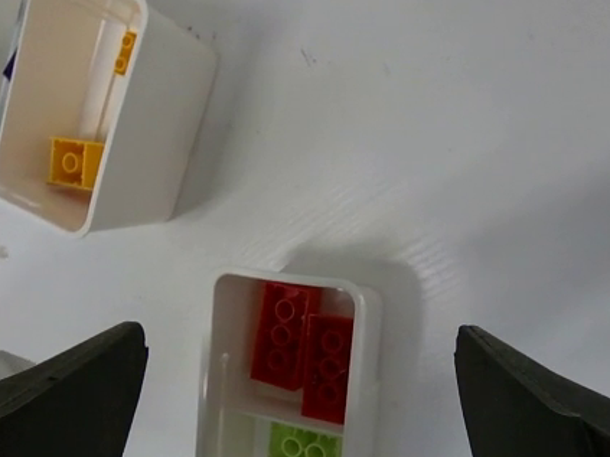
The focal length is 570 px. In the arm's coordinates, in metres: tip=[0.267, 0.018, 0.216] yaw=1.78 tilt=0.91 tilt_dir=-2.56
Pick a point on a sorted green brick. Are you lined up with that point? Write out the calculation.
Sorted green brick: pixel (302, 451)
Spot straight below the gripper: (457, 283)
Gap right in the image ≈ -0.088 m
Gap up in the image ≈ -0.106 m
Image right, in the arm's axes = (cos(yaw), sin(yaw)) = (cos(1.78), sin(1.78)) = (-0.208, 0.978)
Image up, in the arm's axes = (-sin(yaw), cos(yaw)) = (-0.978, -0.208)
Move = gap right · image right + gap up · image up = -0.088 · (-0.208, 0.978) + (-0.106) · (-0.978, -0.208) = (0.122, -0.064) m
New position = tip + move = (0.267, 0.018) + (0.122, -0.064) = (0.389, -0.046) m
Distance to move = √(0.122² + (-0.064)²) = 0.138 m
Lined up (within 0.02 m)? 0.138 ≥ 0.02, so no
